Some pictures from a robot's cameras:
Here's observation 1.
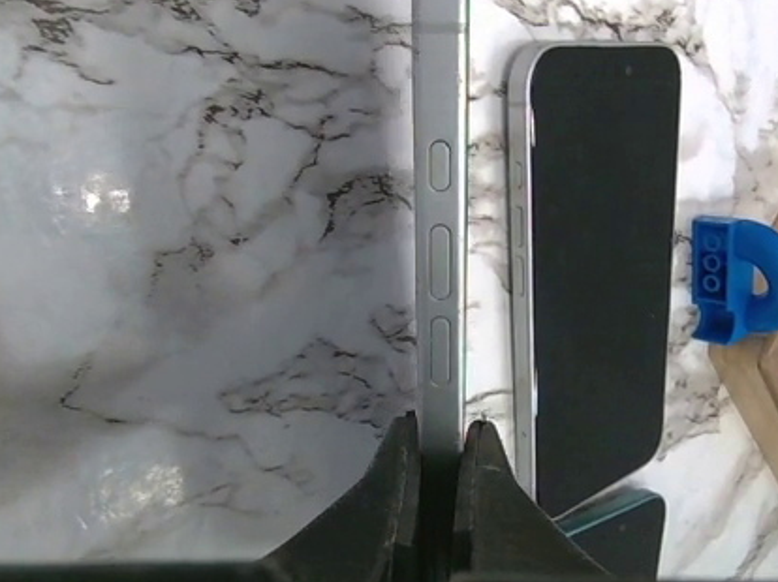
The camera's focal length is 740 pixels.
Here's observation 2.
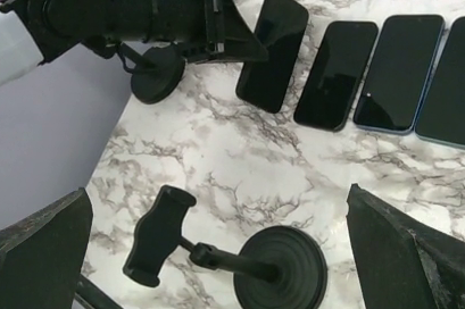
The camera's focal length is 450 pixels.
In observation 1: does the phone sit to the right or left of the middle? Right.
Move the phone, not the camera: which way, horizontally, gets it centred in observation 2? Left.
